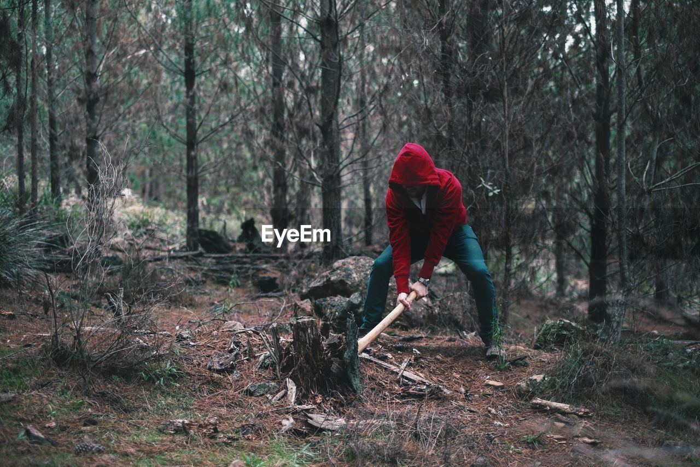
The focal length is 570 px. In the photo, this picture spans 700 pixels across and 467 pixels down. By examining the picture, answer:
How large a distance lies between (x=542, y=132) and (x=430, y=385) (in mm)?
4179

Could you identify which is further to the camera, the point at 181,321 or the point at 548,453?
the point at 181,321

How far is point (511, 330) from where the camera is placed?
264 inches

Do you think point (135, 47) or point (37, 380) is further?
point (135, 47)

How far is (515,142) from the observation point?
6.71 m

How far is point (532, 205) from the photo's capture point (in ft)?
24.6

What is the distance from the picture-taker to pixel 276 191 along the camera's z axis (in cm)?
1065

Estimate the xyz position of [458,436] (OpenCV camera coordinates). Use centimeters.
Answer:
(63, 119, 332)

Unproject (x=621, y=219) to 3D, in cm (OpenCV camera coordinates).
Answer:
(263, -13, 550)

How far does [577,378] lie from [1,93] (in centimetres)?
636

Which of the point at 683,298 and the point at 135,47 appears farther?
the point at 135,47

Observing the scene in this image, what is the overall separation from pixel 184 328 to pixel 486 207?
3602mm

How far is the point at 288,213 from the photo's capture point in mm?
10688

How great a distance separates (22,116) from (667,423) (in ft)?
21.6

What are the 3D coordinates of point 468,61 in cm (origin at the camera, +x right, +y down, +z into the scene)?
(137, -198, 654)

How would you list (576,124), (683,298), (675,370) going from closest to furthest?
(675,370), (683,298), (576,124)

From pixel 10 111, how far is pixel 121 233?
2.55 metres

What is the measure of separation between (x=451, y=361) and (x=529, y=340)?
1.84m

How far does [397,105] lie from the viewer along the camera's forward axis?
7.84m

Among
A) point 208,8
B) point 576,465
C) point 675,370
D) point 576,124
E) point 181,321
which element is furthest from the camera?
point 208,8

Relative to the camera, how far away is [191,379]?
3.84 meters

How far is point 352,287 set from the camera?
6.38 m

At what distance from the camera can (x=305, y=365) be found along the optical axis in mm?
3758
